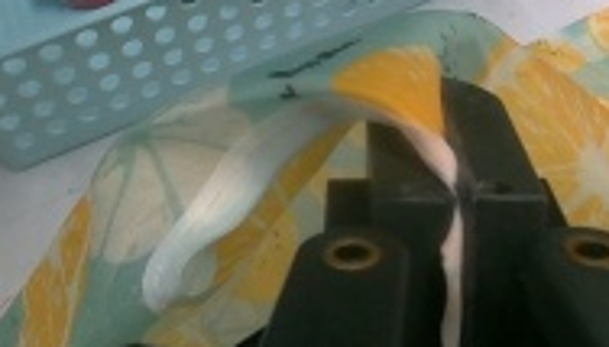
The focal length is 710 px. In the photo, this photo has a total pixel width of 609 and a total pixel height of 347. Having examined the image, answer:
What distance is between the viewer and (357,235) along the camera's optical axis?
75 millimetres

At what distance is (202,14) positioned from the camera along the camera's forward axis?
304 millimetres

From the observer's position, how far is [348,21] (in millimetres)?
353

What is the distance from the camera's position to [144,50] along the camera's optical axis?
307 millimetres

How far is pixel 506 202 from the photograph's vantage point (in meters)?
0.077

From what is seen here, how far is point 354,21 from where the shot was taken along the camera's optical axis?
355mm

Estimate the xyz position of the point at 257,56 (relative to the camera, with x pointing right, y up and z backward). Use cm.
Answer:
(-2.2, 5.8, -34.4)

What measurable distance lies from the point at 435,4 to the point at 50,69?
0.642ft

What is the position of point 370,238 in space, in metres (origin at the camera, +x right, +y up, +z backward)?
(0.007, -0.007, -0.074)

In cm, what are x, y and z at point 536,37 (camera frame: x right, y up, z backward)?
(12.1, 7.1, -35.2)

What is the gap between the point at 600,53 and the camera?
0.336 meters

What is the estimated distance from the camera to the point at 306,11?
0.332 m

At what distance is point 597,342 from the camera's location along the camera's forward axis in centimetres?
5.9
